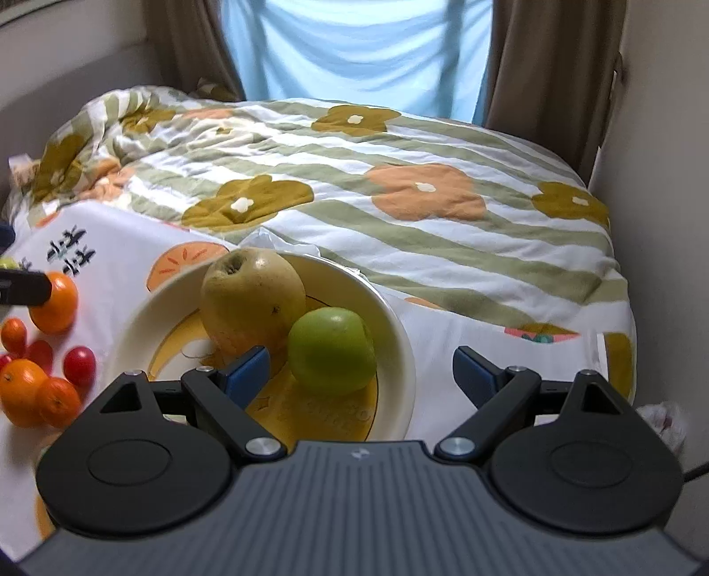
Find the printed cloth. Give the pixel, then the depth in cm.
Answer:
(111, 274), 27.6 cm

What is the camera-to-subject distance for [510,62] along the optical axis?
938 millimetres

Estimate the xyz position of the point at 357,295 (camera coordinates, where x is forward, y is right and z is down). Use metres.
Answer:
(0.228, -0.001, 0.015)

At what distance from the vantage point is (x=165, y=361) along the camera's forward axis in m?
0.207

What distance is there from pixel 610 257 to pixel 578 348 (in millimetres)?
514

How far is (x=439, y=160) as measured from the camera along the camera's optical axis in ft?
2.765

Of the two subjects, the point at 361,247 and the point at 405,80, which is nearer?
the point at 361,247

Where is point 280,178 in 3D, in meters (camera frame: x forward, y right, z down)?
(0.759, -0.190, -0.229)

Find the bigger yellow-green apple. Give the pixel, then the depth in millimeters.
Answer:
[252,301], 186 millimeters

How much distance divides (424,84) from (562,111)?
0.612m

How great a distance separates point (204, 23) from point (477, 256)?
1677mm

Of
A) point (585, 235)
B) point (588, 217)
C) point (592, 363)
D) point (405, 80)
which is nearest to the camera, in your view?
point (592, 363)

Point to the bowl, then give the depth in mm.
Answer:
[401, 336], 198 mm

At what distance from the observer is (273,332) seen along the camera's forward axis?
0.192m

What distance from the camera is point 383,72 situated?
4.190 feet

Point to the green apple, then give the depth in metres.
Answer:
(332, 350), 0.174 metres

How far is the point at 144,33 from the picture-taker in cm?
114.5

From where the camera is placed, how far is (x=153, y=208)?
71.3cm

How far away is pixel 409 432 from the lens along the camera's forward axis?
0.615 ft

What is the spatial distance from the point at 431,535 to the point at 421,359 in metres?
0.196

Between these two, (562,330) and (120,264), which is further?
(562,330)
